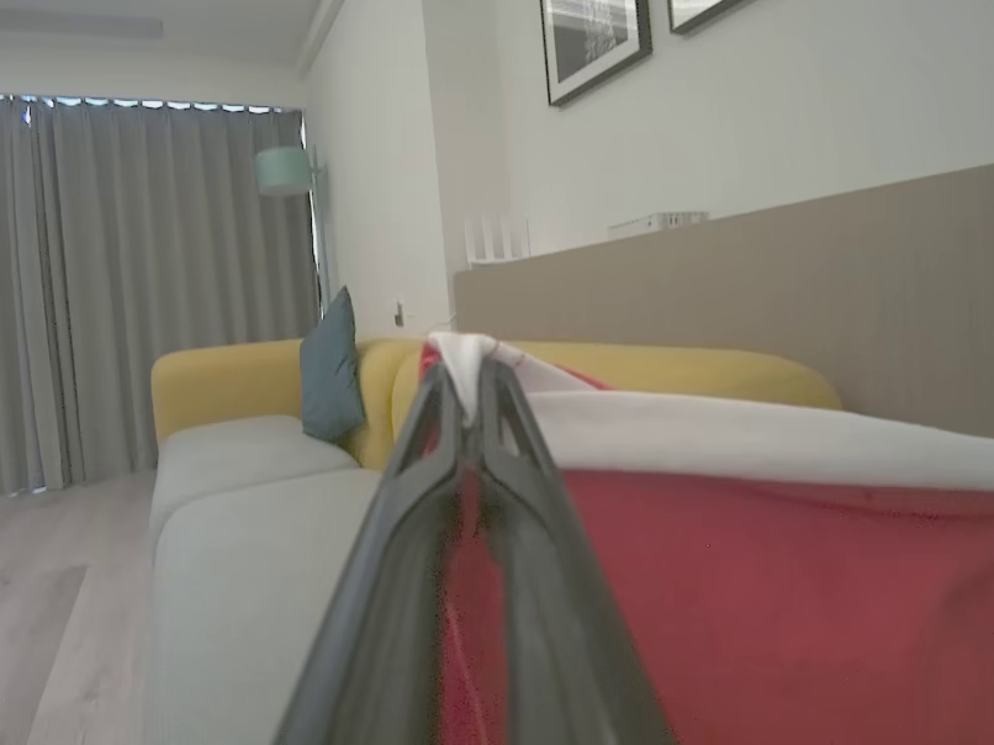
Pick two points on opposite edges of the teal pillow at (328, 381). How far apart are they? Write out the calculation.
Physical size: about 41.5 cm
Opposite edges: (321, 318), (335, 440)
Apparent size = sqrt((335 - 321)^2 + (440 - 318)^2) = 123 px
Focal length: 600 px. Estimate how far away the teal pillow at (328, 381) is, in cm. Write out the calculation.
Distance from the camera = focal length * physical size / apparent size = 600 * 41.5 / 123 = 202.4 cm
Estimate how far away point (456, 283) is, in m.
2.007
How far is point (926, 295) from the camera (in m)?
0.746
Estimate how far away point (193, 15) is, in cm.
313.8
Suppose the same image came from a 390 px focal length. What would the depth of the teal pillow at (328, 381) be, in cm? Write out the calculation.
Distance from the camera = focal length * physical size / apparent size = 390 * 41.5 / 123 = 131.6 cm
